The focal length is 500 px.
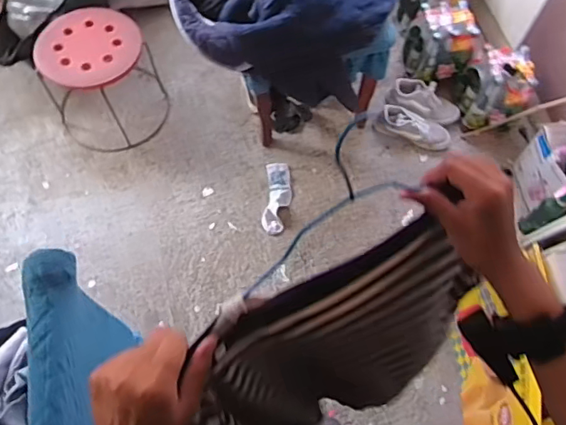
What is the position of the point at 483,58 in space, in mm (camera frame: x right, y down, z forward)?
(655, -505, 1607)

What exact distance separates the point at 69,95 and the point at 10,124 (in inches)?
8.67

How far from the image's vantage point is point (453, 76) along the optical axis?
68.30 inches

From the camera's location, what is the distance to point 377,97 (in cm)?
176.5

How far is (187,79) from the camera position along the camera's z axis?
1.875 m

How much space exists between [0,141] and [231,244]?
885mm

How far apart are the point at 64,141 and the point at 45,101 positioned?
0.185 m

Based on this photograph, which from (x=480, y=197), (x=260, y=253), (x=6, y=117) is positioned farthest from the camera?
(x=6, y=117)

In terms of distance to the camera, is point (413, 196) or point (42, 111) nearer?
point (413, 196)

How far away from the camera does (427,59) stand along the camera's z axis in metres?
1.693

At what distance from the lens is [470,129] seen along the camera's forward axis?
5.731 ft

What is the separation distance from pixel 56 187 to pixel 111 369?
142.6cm

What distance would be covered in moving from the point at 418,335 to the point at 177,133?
4.247ft

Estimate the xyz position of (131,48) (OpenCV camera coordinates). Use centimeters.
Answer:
(-46.2, -50.3, 154.4)

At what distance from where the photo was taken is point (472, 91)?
66.65 inches

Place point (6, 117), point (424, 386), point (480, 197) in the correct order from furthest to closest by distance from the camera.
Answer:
point (6, 117) > point (424, 386) > point (480, 197)

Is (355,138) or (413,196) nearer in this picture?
(413,196)

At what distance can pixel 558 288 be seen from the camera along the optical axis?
1.166 m

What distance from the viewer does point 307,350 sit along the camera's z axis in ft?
2.347

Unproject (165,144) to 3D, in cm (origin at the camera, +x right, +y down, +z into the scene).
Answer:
(-40.4, -23.3, 174.0)

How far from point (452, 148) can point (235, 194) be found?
785mm

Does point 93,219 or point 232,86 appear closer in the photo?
point 93,219

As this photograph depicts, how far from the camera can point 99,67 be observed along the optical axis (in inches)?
59.35
